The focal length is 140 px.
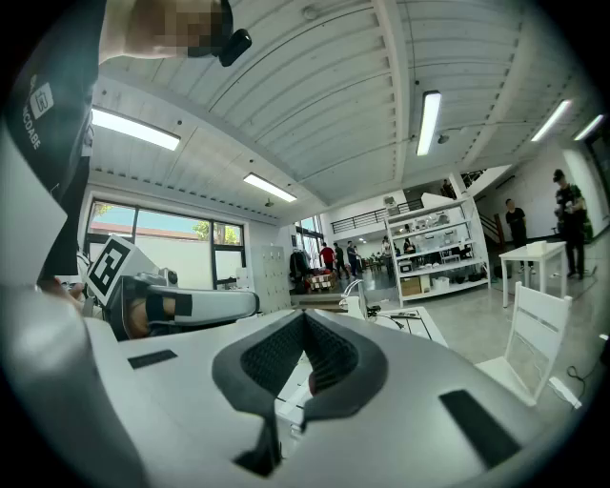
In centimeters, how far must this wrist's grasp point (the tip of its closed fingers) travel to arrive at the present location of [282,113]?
197.0

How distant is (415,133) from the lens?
165.5 centimetres

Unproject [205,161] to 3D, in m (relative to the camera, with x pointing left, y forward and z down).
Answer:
(1.519, 1.747, -1.207)

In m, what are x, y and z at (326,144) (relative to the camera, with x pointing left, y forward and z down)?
(-0.304, 1.912, -1.458)

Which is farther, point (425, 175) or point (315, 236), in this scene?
point (315, 236)

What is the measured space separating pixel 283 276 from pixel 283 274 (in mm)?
80

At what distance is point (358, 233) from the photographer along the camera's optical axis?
18.722 feet

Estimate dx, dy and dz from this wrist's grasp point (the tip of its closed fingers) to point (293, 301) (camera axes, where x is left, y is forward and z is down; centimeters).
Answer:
(38.0, 395.4, 172.8)

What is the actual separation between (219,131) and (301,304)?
3975mm

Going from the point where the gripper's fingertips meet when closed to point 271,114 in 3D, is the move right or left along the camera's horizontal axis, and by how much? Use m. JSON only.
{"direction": "left", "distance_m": 0.394}

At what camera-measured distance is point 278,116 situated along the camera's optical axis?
135.8 cm

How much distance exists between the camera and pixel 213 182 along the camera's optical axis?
7.526 feet

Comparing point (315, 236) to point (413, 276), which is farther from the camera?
point (315, 236)

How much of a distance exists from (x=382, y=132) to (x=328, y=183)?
1.531 metres

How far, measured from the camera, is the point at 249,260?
363.6 cm

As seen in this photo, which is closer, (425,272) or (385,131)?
(385,131)

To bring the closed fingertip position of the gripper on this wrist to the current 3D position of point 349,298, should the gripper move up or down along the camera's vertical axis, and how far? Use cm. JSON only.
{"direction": "down", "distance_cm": 20.4}

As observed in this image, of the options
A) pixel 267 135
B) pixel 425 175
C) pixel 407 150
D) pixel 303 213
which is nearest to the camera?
pixel 267 135

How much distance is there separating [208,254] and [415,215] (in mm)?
4687

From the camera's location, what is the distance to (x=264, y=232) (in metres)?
4.236

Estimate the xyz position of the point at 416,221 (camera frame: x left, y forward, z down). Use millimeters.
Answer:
(-2469, 2767, -447)

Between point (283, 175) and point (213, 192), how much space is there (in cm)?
154.4

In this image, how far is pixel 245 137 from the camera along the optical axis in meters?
1.517

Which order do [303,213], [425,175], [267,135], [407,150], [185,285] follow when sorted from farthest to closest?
[303,213] > [425,175] > [185,285] > [407,150] > [267,135]

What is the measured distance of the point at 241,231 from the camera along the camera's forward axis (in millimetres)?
3817

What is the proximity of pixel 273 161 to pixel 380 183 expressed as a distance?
2681 millimetres
